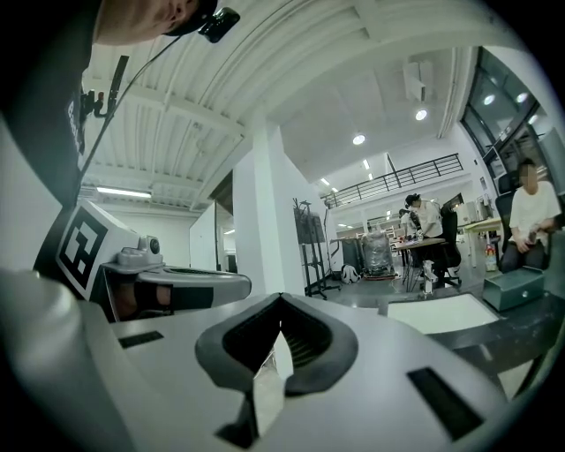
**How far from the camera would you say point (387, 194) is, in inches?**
179.4 in

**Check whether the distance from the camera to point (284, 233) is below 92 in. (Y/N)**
Y

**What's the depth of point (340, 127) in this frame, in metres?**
4.271 m

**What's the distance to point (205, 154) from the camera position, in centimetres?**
183.9 cm

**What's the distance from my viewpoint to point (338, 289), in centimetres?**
228.2 cm

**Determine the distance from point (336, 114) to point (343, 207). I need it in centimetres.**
382.0 cm

